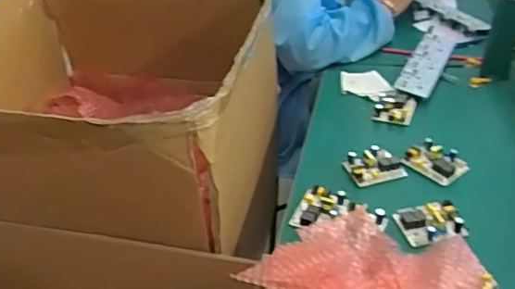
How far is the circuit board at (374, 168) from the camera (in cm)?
87.2
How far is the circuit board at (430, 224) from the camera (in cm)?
75.3
